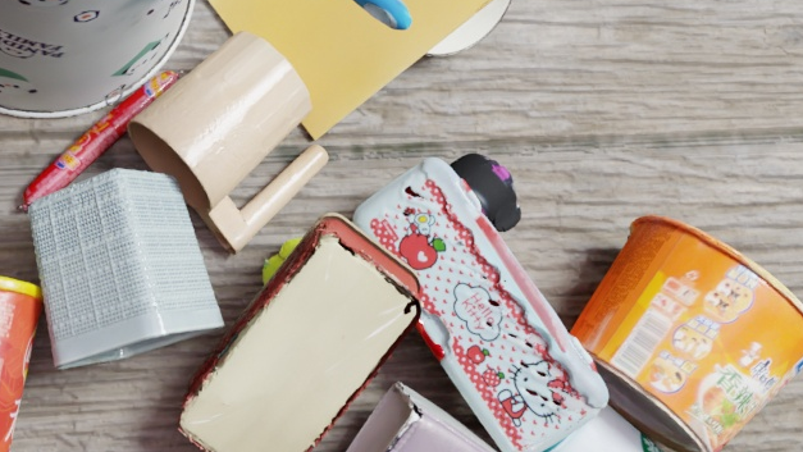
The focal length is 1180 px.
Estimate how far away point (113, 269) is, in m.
0.725
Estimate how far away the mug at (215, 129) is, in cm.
82.5
